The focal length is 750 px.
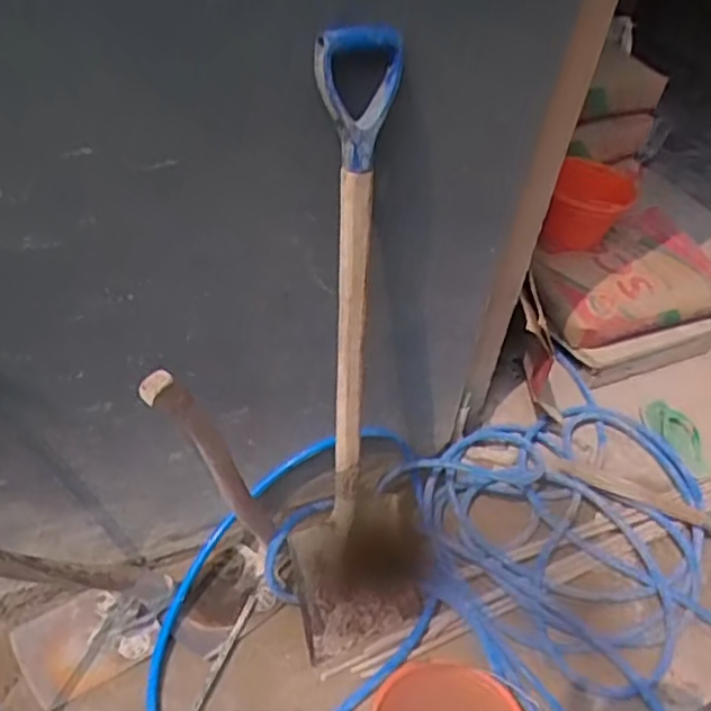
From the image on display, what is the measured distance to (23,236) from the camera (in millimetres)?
954

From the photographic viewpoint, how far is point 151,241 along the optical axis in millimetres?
1018

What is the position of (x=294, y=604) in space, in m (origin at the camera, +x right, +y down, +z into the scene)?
(-0.121, 0.491, 1.485)

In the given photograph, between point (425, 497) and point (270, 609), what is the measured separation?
418 millimetres

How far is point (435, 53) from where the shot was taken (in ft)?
3.051

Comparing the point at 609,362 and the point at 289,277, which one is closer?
the point at 289,277

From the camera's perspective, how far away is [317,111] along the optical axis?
103.2 cm

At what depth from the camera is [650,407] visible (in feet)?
6.603

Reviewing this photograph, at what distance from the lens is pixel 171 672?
4.445 feet

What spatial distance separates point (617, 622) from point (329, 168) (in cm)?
110.2

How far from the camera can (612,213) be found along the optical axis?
2.130 metres

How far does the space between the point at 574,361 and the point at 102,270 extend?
4.505 feet

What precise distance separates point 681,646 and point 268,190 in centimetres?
122.4

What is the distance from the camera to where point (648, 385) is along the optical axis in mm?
2039

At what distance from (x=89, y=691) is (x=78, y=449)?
0.441 metres

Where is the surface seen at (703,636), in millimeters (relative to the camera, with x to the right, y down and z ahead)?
(721, 581, 1561)

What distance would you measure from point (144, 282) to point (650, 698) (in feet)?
3.997

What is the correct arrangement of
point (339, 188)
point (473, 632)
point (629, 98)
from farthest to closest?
point (629, 98) > point (473, 632) > point (339, 188)

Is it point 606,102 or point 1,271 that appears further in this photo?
point 606,102

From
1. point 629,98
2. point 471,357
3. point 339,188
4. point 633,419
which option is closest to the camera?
point 339,188

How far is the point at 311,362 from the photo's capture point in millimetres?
1358

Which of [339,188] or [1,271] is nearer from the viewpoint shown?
[1,271]

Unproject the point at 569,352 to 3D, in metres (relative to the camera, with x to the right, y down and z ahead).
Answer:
(0.577, -0.008, 2.027)
